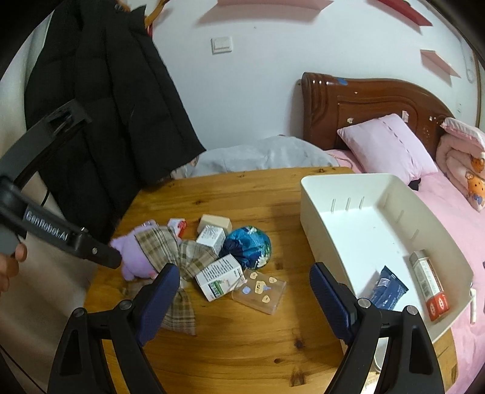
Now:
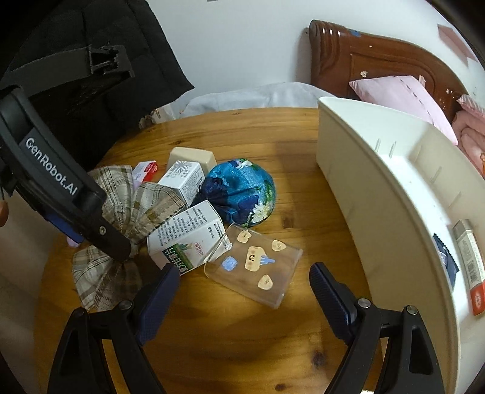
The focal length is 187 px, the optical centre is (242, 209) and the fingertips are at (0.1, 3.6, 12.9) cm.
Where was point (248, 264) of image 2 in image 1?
[256, 290]
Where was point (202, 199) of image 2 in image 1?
[227, 253]
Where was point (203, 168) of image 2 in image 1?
[224, 231]
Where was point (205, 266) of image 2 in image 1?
[232, 292]
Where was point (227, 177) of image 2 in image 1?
[241, 239]
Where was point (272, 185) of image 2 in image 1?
[269, 244]
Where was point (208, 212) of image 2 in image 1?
[233, 262]
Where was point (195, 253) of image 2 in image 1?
[225, 285]
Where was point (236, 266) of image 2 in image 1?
[250, 291]
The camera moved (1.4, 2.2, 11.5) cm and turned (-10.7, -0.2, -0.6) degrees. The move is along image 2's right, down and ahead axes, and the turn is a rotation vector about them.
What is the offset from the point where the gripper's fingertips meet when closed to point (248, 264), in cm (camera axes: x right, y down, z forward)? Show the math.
Match in image 1: (256, 290)
Lens distortion: too large to triangulate
Depth by eye ~ 14.1 cm
Right of the camera = (x - centre x) * depth / focal length = (248 - 242) * 14.1 / 187 = 0.5 cm
Down from the camera = (y - centre y) * depth / focal length = (264 - 209) * 14.1 / 187 = 4.1 cm
From the fingertips = (right, down, depth) - fingertips = (0.5, 4.1, 14.1) - (0.1, 3.6, 12.9) = (0.4, 0.5, 1.2) cm
If I closed now, would that point be between the fingertips? maybe
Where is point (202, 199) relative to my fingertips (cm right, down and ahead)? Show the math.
Match in image 1: (227, 253)
Lens distortion: small
Without the rotation = (227, 253) rotated by (10.7, 0.2, 0.6) degrees = (228, 217)
Disparity in x = 228 - 202 = 26 px
Pixels from centre = 228 - 242 = -14 px
Depth = (focal length * move right - pixels from centre * move ahead) / disparity = (187 * 1.4 - (-14) * 11.5) / 26 = (261.8 - (-161)) / 26 = 422.8 / 26 = 16.3 cm
Right of the camera = (x - centre x) * depth / focal length = (202 - 242) * 16.3 / 187 = -3.5 cm
Down from the camera = (y - centre y) * depth / focal length = (199 - 209) * 16.3 / 187 = -0.9 cm
From the fingertips = (right, down, depth) - fingertips = (-3.5, -0.9, 16.3) - (0.1, 3.6, 12.9) = (-3.6, -4.5, 3.4) cm
If I closed now, would that point be between the fingertips? no
